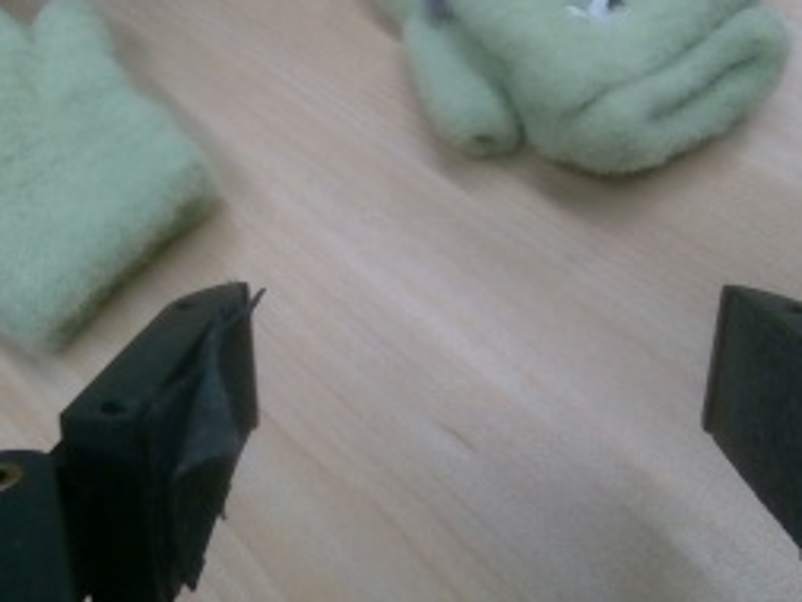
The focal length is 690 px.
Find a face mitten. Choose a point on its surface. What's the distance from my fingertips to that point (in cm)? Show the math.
Where the fingertips would meet: at (471, 319), depth ~ 11.2 cm
Face mitten: at (597, 42), depth ~ 15.6 cm
Forward = object depth - fingertip depth = 15.6 - 11.2 = 4.4 cm
Right of the fingertips ~ 3.2 cm
Down from the fingertips ~ -6.0 cm
Total distance = sqrt(forward**2 + right**2 + down**2) = sqrt(4.4**2 + 3.2**2 + (-6.0)**2) = 8.1 cm
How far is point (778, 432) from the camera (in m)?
0.082
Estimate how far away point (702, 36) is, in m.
0.161
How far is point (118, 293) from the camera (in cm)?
16.4
